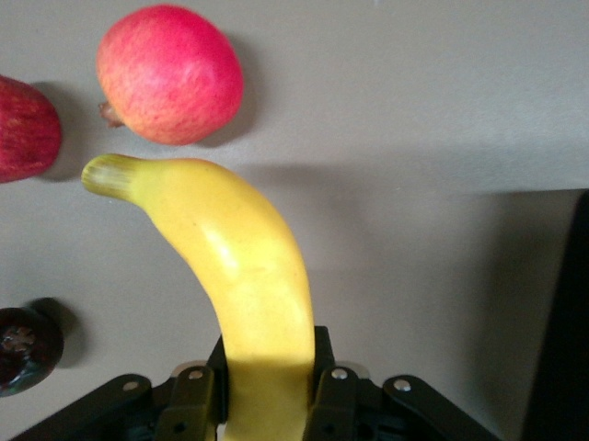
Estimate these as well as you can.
Estimate the distance between the camera and pixel <347, 383>. In centimeters, please. Tell me briefly. Answer: That's 11.3 cm.
Can you see whether pixel <301, 357> or pixel <324, 238> is farther from the camera? Tell me briefly. Answer: Pixel <324, 238>, it's more distant.
If you stretched a string from pixel <528, 141> straight to pixel <281, 384>, how long would it be (centimeters)? Tell me briefly. Answer: Looks like 22.8 cm.
